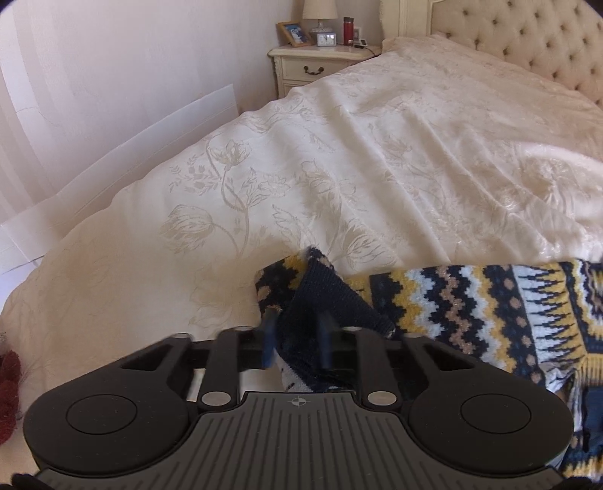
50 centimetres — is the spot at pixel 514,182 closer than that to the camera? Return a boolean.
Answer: True
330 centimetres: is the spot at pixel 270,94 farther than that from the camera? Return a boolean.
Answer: False
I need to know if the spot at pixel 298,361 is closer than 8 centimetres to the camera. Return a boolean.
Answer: False
